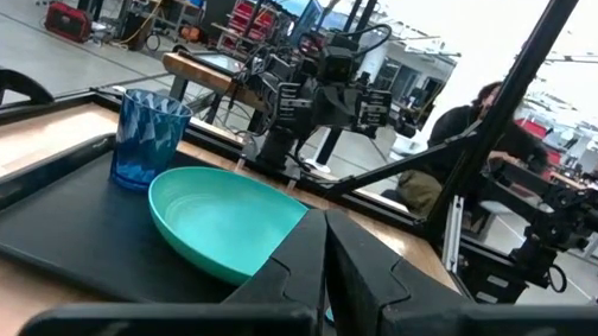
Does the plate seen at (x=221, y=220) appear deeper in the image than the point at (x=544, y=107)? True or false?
false
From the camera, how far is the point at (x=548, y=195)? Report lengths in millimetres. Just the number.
792
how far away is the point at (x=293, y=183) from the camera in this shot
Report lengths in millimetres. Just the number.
747
